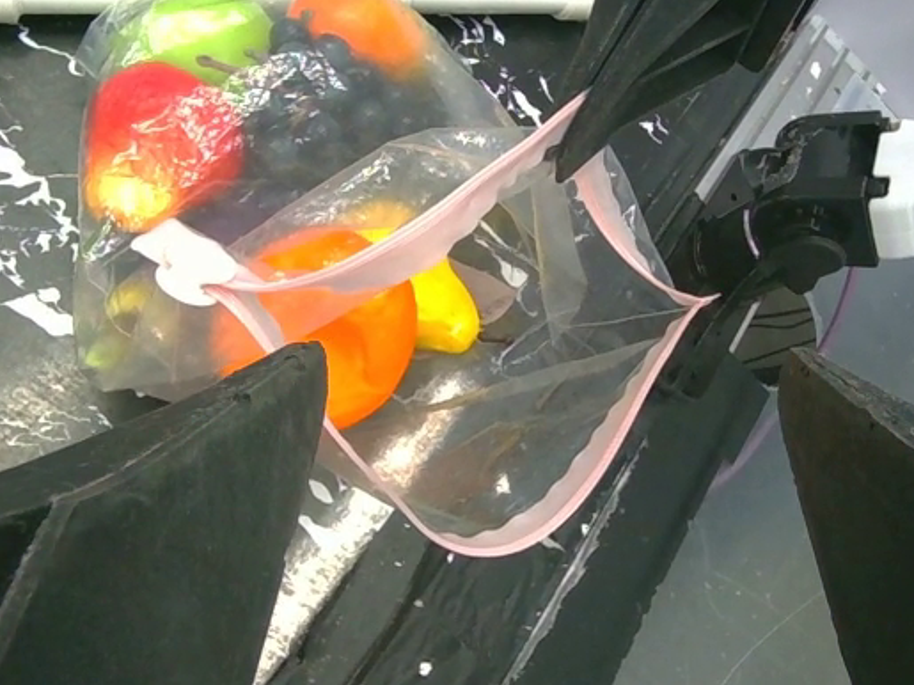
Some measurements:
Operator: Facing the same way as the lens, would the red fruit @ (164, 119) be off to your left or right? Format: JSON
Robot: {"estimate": "left"}
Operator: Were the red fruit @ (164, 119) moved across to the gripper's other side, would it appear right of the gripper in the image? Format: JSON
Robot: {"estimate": "yes"}
